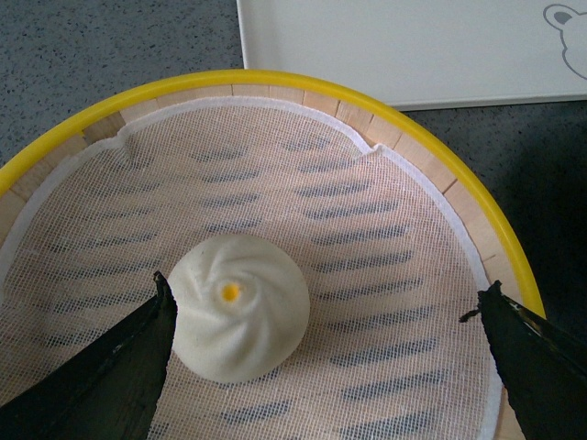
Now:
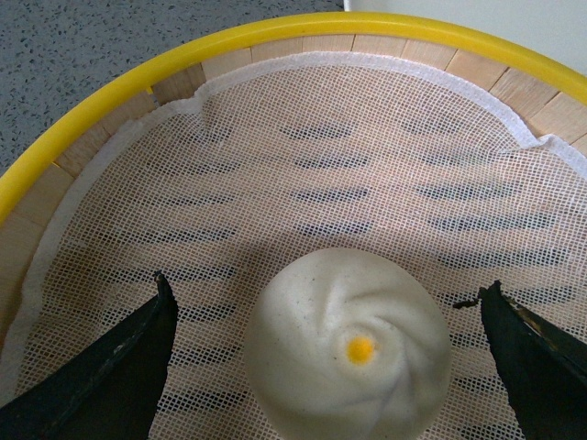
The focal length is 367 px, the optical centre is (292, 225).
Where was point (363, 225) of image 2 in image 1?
[254, 220]
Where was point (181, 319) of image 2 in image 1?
[116, 301]
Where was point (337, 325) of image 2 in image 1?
[216, 278]
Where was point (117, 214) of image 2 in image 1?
[62, 227]
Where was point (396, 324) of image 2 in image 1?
[257, 275]
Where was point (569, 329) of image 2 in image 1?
[406, 280]
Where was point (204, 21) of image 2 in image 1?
[132, 75]
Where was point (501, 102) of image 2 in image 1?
[344, 123]
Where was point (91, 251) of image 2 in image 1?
[42, 257]
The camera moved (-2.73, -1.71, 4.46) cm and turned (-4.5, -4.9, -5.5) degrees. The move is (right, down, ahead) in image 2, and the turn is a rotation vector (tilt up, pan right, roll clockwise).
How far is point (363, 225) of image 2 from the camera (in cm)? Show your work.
In image 1: (254, 220)
Lens distortion: small
Corrected for the turn = (254, 220) rotated by (4.5, 4.9, 5.5) degrees = (287, 189)
Parallax in x = 287 - 363 = -76 px
Pixels from centre = 287 - 292 = -5 px
Depth = (focal length × move right - pixels from centre × move ahead) / parallax = (367 × (-2.73) - (-5) × 4.46) / (-76) = (-1001.91 - (-22.3)) / (-76) = -979.61 / (-76) = 12.9 cm
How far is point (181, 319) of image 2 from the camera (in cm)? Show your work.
In image 1: (116, 301)
Lens distortion: small
Corrected for the turn = (116, 301) rotated by (4.5, 4.9, 5.5) degrees = (150, 254)
Parallax in y = 254 - 319 = -65 px
Pixels from centre = 254 - 225 = 29 px
Depth = (focal length × move down - pixels from centre × move ahead) / parallax = (367 × (-1.71) - 29 × 4.46) / (-65) = (-627.57 - 129.34) / (-65) = -756.91 / (-65) = 11.6 cm
